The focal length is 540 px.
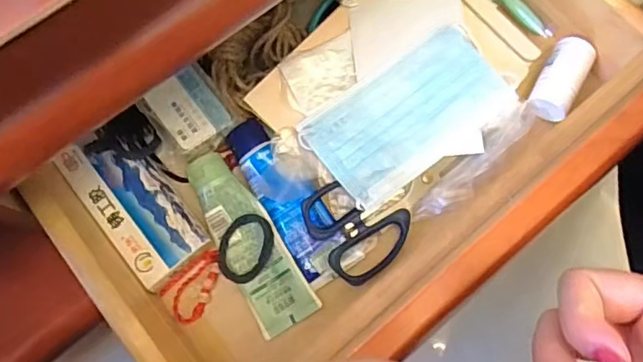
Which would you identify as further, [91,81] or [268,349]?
[268,349]

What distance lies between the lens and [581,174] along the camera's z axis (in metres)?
0.32

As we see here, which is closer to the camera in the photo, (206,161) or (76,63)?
(76,63)

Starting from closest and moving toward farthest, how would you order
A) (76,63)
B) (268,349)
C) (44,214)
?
(76,63) < (44,214) < (268,349)

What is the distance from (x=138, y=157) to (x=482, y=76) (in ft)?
1.00

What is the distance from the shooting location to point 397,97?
1.521 feet

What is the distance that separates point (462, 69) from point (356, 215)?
16.2 cm

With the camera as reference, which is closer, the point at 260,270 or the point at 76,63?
the point at 76,63

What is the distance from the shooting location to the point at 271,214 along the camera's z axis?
45.7 centimetres

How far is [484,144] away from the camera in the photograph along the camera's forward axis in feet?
1.52

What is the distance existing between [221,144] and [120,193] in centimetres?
9.2

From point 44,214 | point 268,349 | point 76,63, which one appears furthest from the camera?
point 268,349

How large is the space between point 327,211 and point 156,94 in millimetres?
171

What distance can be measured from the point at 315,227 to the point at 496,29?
252 mm

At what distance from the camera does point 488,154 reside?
46.0 cm

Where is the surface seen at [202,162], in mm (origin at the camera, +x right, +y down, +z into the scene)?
(-99, -16, 453)

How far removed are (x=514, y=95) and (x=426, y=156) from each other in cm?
9.9

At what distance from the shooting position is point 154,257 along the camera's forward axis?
0.44 meters

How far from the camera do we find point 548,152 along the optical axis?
38.1cm

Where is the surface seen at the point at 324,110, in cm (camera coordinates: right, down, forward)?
(0.3, -6.0, 45.6)

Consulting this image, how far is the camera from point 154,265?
0.44 meters

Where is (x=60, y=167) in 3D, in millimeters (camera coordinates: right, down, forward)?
(-217, -11, 460)

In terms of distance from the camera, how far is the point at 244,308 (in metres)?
0.45
